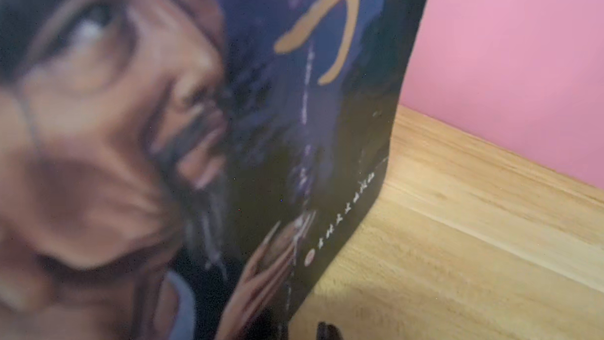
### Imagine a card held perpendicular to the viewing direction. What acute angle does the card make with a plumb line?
54°

